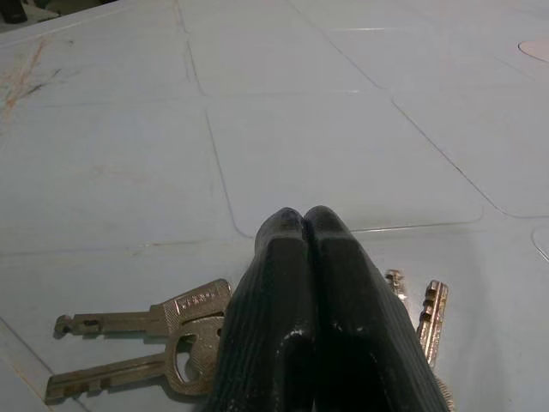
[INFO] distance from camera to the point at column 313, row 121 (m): 0.182
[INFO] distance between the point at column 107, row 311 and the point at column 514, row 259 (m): 0.139
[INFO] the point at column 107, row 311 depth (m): 0.105
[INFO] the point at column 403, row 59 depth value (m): 0.241
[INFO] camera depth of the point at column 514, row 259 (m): 0.121
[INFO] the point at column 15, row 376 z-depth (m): 0.092
